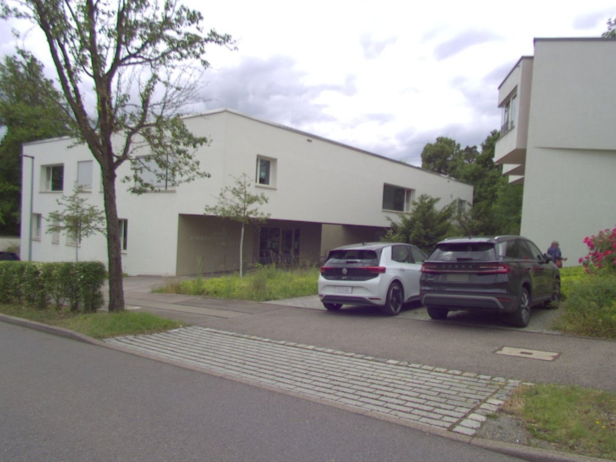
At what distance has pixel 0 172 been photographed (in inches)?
1669

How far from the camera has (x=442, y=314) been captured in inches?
355

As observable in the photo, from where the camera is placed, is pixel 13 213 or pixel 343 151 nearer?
pixel 343 151

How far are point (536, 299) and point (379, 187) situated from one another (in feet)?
74.2

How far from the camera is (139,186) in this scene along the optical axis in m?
9.12

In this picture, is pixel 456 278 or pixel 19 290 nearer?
pixel 456 278

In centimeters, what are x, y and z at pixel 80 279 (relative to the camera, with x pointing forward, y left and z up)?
(936, 463, -97)

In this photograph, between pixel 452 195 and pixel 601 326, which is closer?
pixel 601 326

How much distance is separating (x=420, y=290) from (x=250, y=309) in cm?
460

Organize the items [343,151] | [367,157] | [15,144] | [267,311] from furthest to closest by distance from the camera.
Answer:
[15,144], [367,157], [343,151], [267,311]

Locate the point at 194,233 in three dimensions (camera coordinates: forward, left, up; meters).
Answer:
(23.36, 5.77, -0.11)

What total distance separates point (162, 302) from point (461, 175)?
44114 millimetres

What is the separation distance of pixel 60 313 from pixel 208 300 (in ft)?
12.8

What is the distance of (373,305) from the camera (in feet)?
30.3

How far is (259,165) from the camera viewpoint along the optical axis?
895 inches

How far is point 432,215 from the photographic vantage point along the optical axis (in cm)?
1999

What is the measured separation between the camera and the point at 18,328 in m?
9.31

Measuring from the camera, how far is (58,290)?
10.0m

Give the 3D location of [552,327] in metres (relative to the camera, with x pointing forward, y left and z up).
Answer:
(8.13, -4.42, -1.68)

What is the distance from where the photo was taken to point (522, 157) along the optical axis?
20.0m

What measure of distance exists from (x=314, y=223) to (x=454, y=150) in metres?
43.6

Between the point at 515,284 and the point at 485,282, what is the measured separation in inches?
19.1

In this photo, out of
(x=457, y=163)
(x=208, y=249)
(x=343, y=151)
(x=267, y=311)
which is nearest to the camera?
(x=267, y=311)
